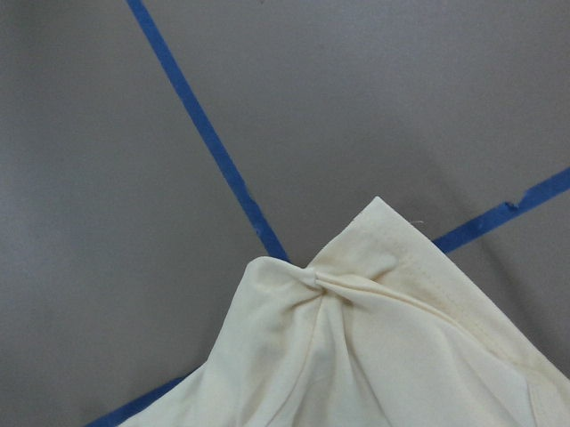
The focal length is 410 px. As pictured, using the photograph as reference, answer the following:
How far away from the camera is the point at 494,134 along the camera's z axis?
0.226 m

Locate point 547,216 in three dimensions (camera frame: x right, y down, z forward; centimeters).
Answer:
(13.9, 0.2, 21.9)

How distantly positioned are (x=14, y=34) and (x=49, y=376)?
26.0 cm

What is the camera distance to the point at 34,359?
0.302 m

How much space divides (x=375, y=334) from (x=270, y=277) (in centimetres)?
6.8

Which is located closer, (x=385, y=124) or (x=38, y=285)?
(x=385, y=124)

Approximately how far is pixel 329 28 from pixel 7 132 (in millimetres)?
253

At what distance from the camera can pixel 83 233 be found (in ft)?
0.965

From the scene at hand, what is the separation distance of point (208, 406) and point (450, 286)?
0.511ft

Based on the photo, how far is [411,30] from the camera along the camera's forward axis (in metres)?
0.239

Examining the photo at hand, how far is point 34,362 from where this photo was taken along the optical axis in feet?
0.992

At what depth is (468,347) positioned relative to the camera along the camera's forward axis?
0.212 meters

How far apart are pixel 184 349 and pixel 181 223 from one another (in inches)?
3.25

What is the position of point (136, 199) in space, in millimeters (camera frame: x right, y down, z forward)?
(-103, -9, 283)

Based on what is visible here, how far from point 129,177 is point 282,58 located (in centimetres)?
13.1

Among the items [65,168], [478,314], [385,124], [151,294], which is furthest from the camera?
[65,168]

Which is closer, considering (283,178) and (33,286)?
(283,178)

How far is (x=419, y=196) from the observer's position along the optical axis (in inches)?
9.29

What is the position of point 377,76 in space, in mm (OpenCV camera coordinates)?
(54, -80, 243)

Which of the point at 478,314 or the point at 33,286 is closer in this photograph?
the point at 478,314

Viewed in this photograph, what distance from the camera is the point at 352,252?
0.231 meters

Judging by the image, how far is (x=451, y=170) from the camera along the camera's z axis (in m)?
0.232

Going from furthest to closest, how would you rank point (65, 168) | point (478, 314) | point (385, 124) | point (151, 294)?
point (65, 168) > point (151, 294) > point (385, 124) > point (478, 314)
